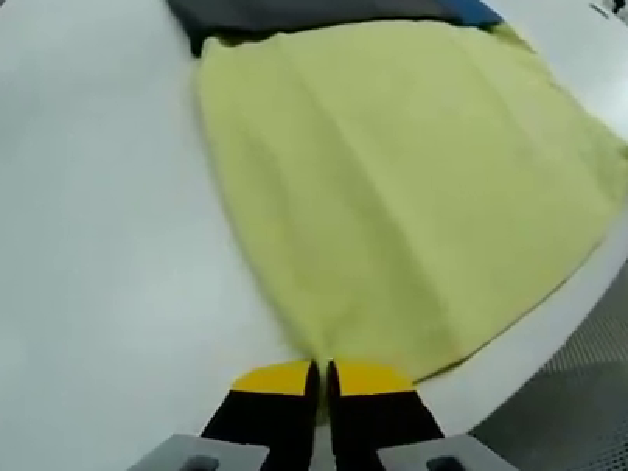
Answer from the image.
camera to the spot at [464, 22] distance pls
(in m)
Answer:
The spot at [464, 22] appears at a camera distance of 0.275 m.
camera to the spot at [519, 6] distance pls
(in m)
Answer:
The spot at [519, 6] appears at a camera distance of 0.366 m.
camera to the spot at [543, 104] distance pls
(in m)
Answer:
The spot at [543, 104] appears at a camera distance of 0.232 m.
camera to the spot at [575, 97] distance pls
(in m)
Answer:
The spot at [575, 97] appears at a camera distance of 0.257 m.
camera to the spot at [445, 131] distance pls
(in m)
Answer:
The spot at [445, 131] appears at a camera distance of 0.194 m.
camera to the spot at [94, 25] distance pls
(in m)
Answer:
The spot at [94, 25] appears at a camera distance of 0.224 m.
